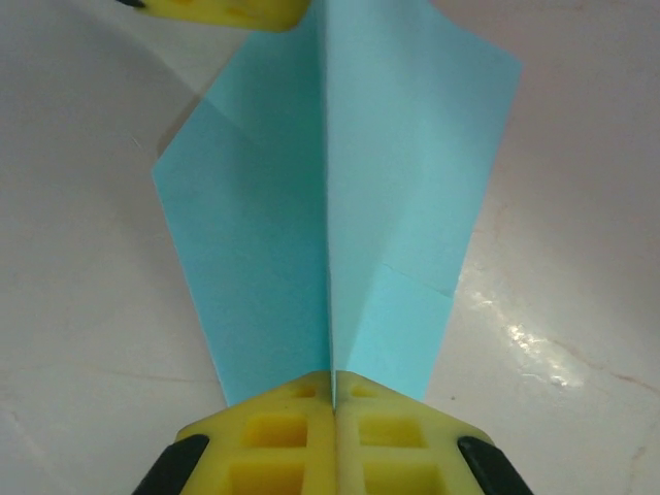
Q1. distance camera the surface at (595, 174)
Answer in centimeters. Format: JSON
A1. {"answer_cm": 14.6}

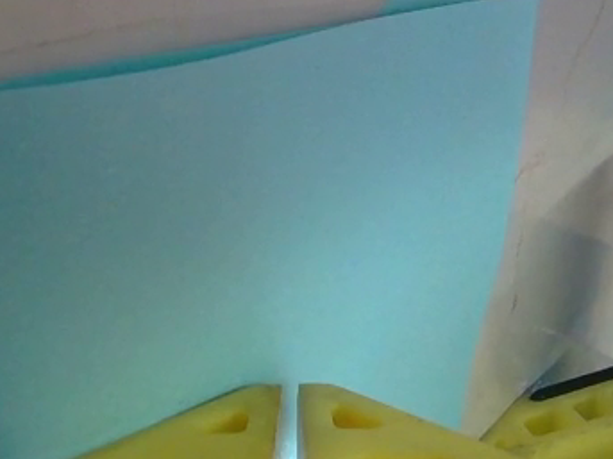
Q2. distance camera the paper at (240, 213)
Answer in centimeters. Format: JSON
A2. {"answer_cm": 8.1}

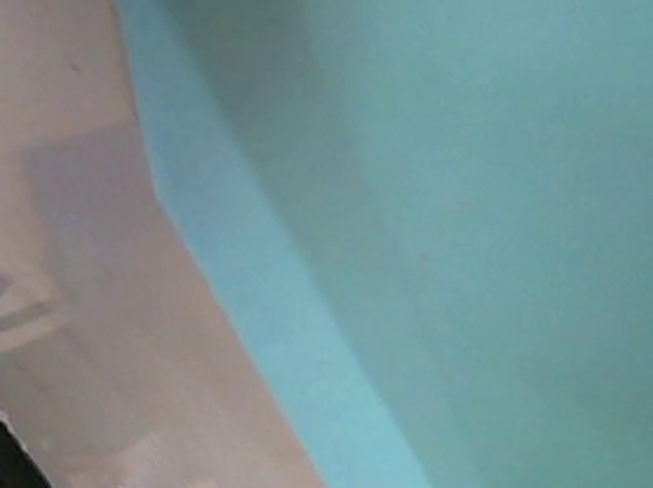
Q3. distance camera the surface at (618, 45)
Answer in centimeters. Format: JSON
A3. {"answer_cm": 5.9}

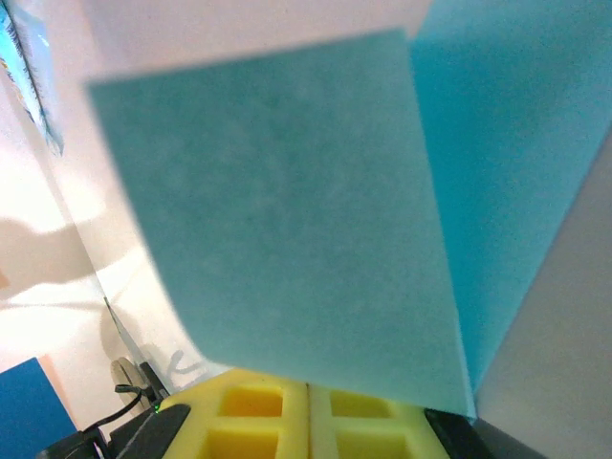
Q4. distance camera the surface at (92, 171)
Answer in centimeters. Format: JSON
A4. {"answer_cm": 27.4}

